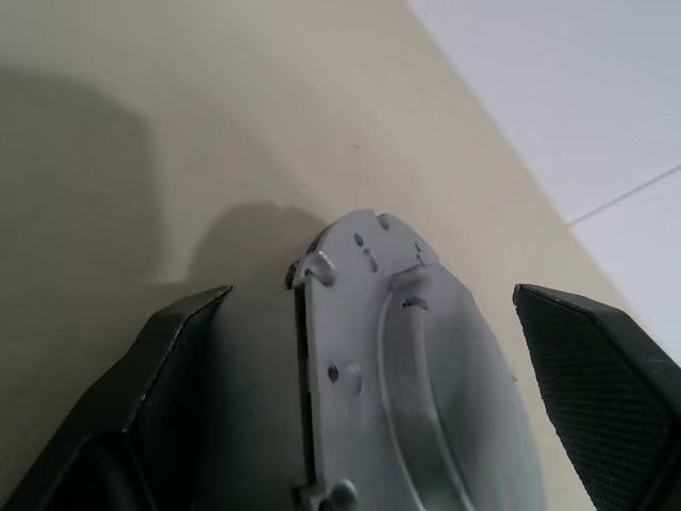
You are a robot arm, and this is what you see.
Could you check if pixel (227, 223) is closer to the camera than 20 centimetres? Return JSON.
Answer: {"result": true}
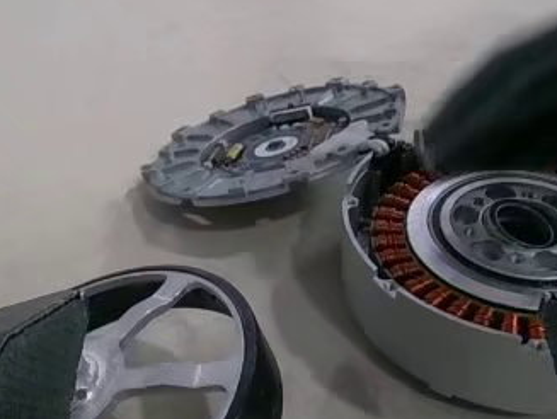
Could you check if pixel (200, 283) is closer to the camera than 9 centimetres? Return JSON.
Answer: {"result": false}
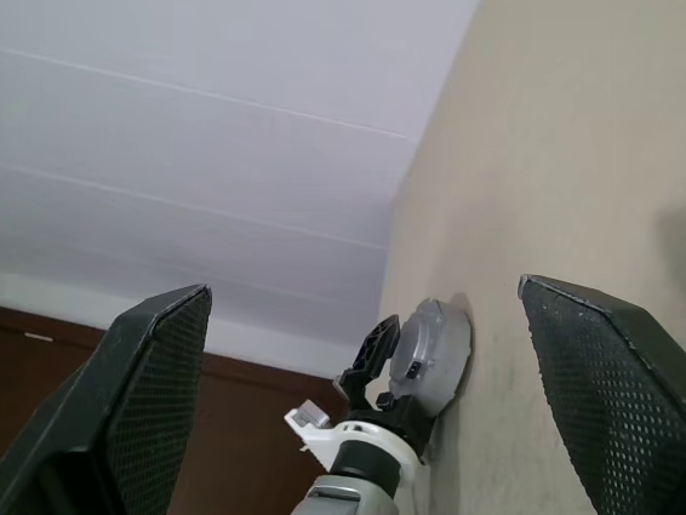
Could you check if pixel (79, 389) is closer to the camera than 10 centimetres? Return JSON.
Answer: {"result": true}
